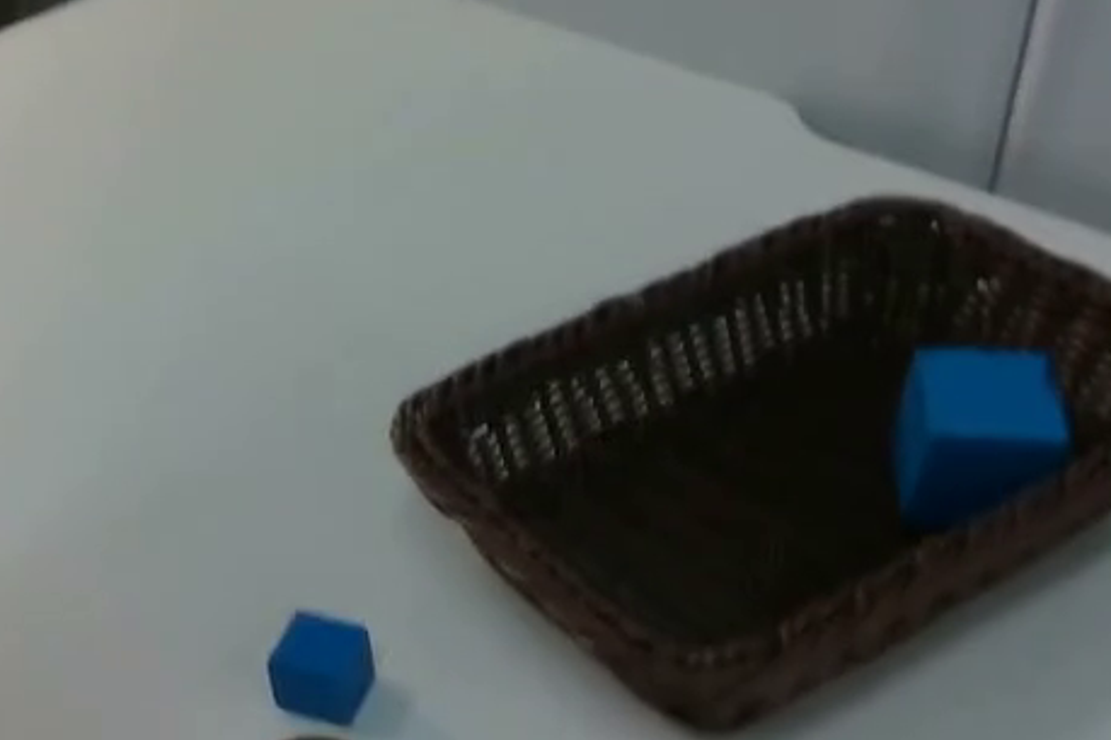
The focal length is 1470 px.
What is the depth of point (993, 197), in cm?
80.1
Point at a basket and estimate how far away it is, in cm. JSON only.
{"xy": [567, 472], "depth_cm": 61.8}
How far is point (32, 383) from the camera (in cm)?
72.3
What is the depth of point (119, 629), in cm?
58.8
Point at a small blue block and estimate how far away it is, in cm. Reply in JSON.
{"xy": [320, 668], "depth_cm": 52.7}
